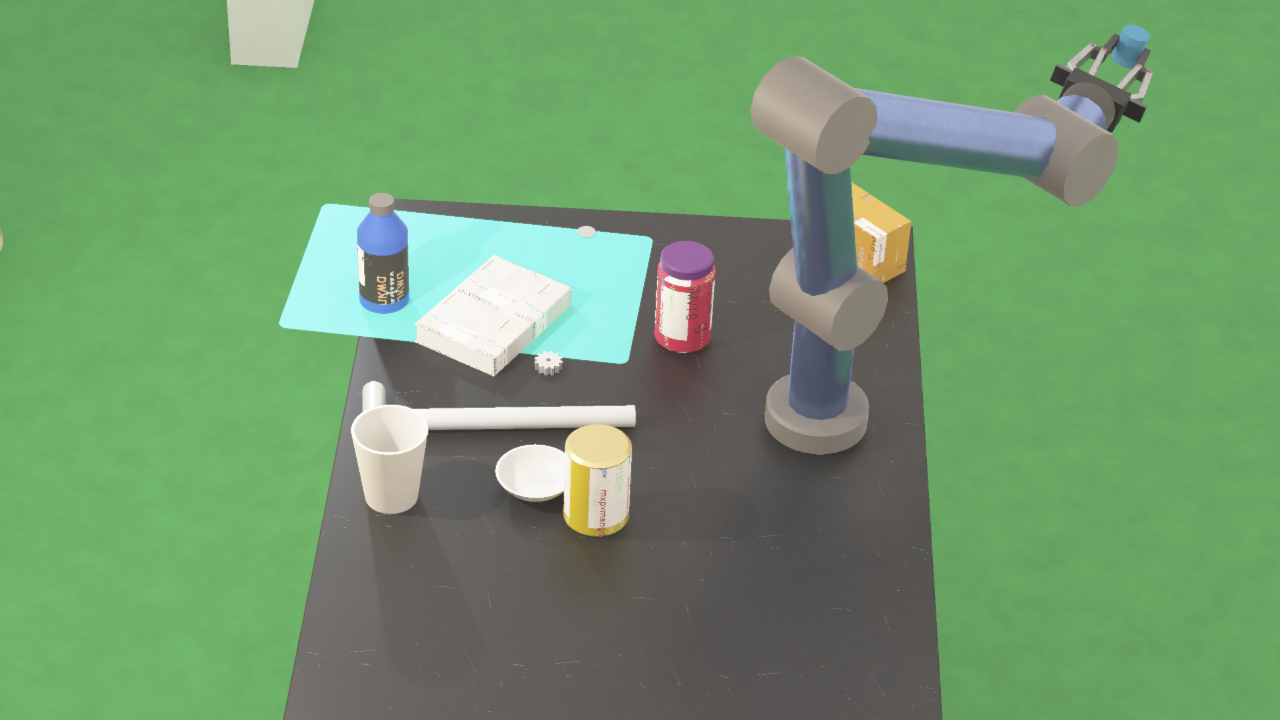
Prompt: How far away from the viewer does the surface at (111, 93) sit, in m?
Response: 5.07

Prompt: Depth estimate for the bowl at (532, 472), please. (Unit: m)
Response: 3.14

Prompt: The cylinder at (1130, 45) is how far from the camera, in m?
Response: 3.27

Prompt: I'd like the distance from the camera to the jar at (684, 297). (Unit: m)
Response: 3.27

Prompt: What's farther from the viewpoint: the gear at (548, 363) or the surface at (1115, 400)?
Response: surface at (1115, 400)

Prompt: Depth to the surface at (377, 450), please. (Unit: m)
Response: 3.10

